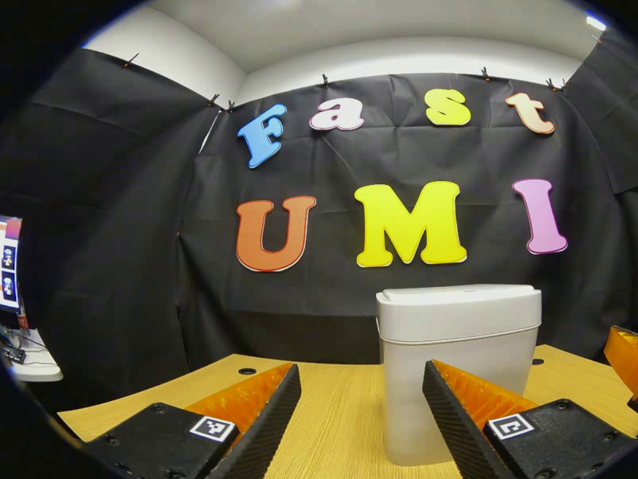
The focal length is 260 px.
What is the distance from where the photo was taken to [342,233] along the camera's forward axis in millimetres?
778

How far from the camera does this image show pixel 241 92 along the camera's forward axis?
3.695 ft

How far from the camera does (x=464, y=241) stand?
651 millimetres

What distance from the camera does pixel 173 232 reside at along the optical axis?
0.857 meters

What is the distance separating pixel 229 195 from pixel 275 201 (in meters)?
0.204

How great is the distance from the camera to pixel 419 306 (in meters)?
0.202

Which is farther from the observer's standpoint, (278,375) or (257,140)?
(257,140)

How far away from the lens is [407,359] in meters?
0.199

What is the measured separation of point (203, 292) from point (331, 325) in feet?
1.588

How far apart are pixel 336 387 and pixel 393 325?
0.388m

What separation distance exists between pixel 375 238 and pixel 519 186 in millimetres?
520

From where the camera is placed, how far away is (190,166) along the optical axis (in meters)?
0.951

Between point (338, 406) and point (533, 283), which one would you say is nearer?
point (338, 406)

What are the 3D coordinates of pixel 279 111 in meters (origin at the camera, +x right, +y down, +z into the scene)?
(-0.197, -0.628, 0.971)

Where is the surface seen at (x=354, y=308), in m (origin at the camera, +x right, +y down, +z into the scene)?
(0.097, 0.225, 0.699)

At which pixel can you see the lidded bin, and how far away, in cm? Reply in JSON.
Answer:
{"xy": [459, 330], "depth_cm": 18.8}

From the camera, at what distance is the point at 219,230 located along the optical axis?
886 millimetres

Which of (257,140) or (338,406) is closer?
(338,406)
